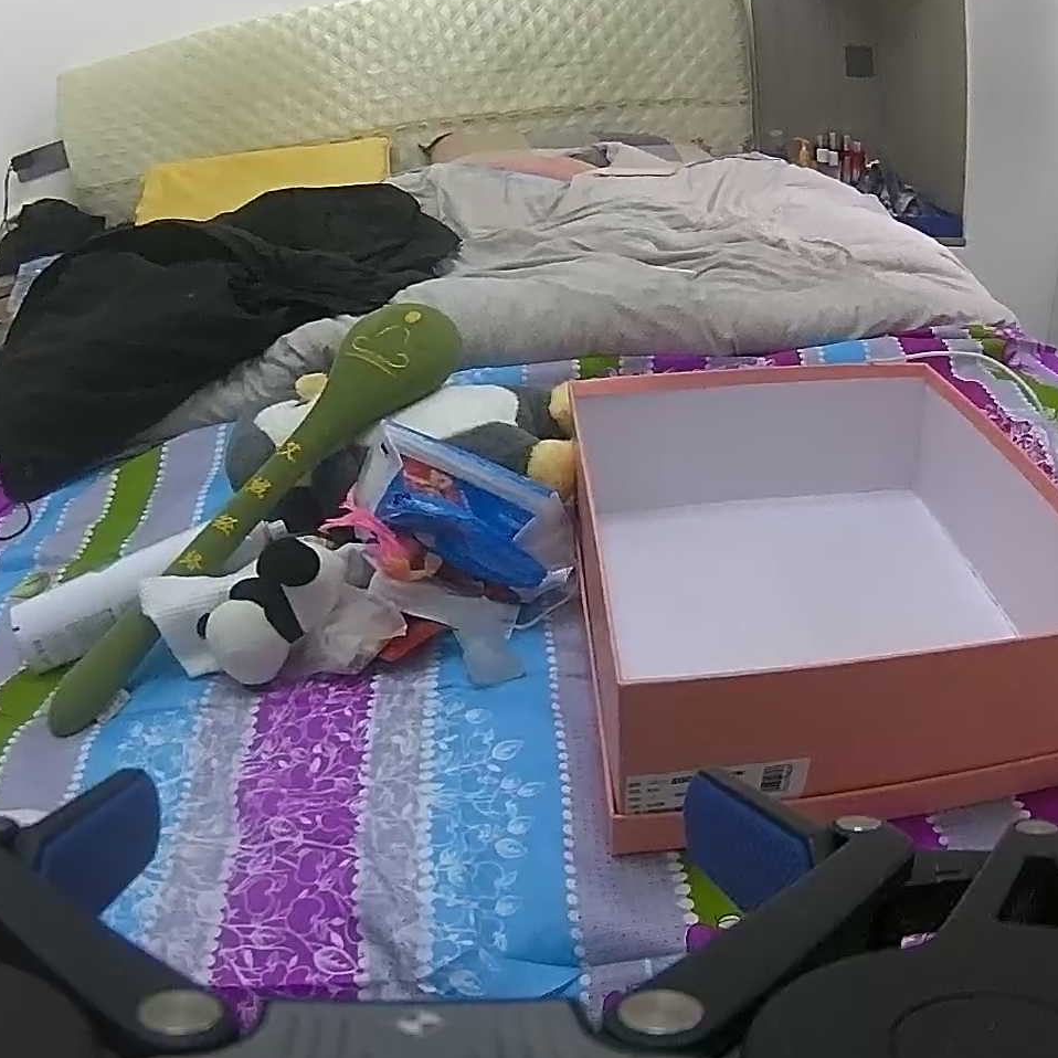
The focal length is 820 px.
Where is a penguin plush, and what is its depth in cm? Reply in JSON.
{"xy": [289, 598], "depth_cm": 53.2}
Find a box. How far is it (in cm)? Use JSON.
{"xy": [842, 598], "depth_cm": 53.6}
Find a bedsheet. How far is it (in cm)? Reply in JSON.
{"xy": [394, 832], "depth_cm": 43.6}
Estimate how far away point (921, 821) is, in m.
0.369
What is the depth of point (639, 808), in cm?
38.1
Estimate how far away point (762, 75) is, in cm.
176.1
